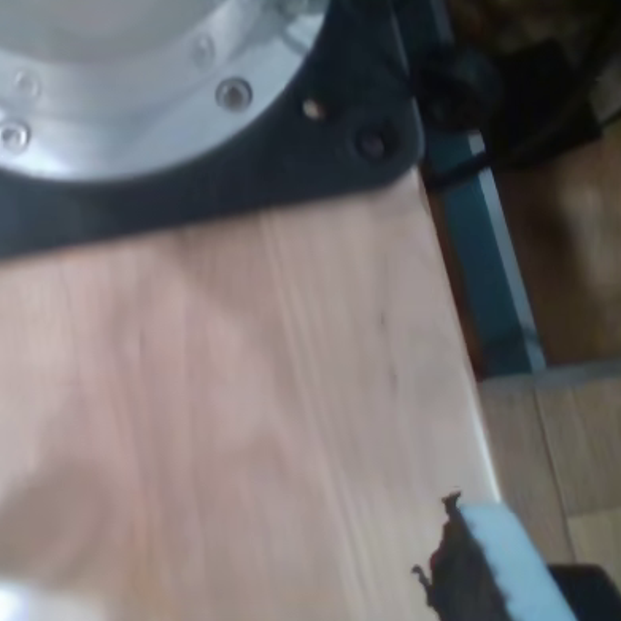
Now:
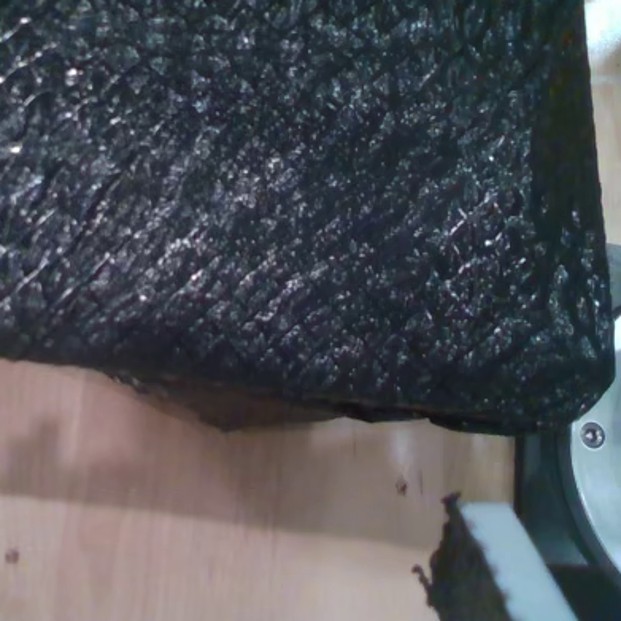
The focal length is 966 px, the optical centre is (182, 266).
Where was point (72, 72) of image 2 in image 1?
out of view
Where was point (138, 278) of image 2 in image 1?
out of view
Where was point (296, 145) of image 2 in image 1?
out of view
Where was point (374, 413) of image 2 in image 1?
out of view
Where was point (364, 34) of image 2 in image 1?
out of view
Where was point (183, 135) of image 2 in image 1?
out of view
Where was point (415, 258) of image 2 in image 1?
out of view
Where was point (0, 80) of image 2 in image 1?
out of view
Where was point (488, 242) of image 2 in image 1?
out of view
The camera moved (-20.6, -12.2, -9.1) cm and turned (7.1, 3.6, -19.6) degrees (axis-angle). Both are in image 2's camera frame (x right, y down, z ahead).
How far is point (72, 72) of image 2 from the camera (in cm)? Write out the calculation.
In image 1: out of view, so can't triangulate
Depth ≈ 24.5 cm
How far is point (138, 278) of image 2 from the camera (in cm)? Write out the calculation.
In image 1: out of view, so can't triangulate
Depth ≈ 23.1 cm
